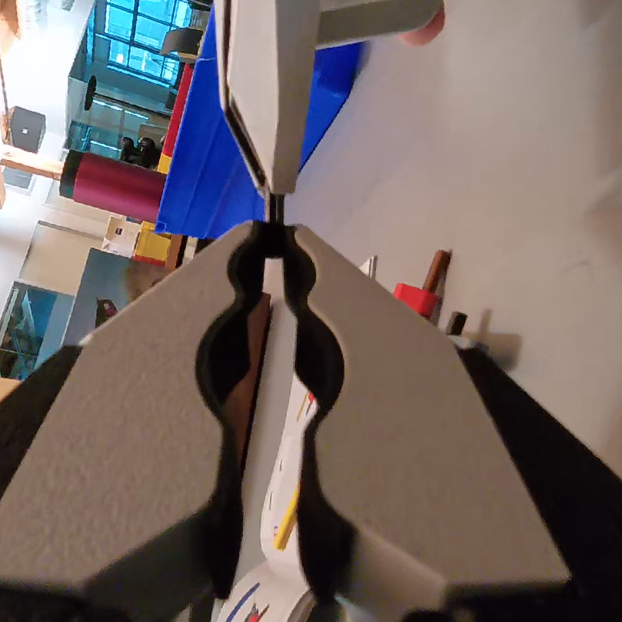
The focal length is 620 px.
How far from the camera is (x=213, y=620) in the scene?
1.315ft

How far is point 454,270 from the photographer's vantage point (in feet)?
0.706

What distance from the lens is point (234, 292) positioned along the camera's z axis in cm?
10.8

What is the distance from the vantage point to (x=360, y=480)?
76mm

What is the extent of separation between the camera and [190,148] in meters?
0.475

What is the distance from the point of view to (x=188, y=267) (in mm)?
114

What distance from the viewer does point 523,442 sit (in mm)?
83

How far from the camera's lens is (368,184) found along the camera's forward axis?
329 millimetres

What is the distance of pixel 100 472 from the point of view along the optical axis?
75 mm
